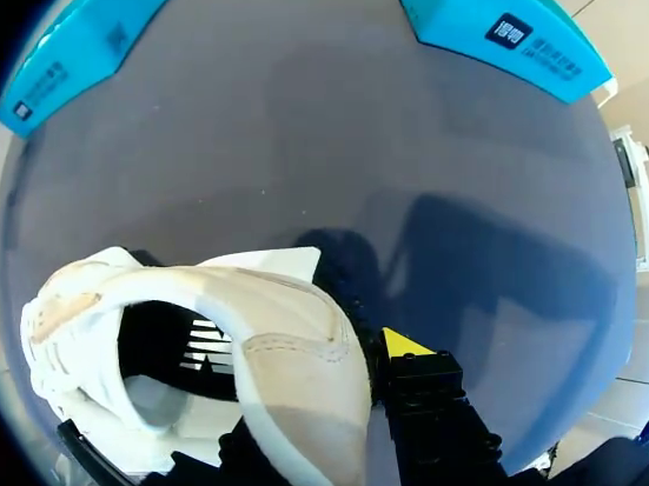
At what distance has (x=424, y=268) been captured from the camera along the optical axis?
187 mm

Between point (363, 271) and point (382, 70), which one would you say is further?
point (382, 70)

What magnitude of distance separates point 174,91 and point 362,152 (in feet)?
0.677

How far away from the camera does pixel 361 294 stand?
18.1 cm

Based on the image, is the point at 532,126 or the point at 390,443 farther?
the point at 532,126

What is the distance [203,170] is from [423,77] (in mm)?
238

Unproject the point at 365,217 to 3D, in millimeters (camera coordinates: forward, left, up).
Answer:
(187, -31, 20)

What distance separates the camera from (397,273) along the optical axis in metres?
0.184

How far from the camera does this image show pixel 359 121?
195 mm

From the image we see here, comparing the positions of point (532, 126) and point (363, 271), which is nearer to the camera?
point (363, 271)

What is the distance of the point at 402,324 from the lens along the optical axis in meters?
0.181

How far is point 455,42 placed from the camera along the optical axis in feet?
0.665

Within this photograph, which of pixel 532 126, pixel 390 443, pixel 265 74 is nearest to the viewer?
pixel 390 443

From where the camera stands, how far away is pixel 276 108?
191 millimetres

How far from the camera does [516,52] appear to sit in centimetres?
18.2

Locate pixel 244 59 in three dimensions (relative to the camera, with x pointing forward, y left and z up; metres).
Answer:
(0.194, 0.091, 0.186)

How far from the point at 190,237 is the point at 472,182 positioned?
252mm

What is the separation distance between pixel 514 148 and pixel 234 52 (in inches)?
13.14

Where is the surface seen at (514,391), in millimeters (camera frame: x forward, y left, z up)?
(181, -206, -173)

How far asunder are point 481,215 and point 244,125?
8.98 inches

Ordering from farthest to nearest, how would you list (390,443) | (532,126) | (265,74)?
(532,126) > (265,74) > (390,443)

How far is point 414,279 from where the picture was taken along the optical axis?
0.185 meters

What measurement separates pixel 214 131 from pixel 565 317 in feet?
1.480
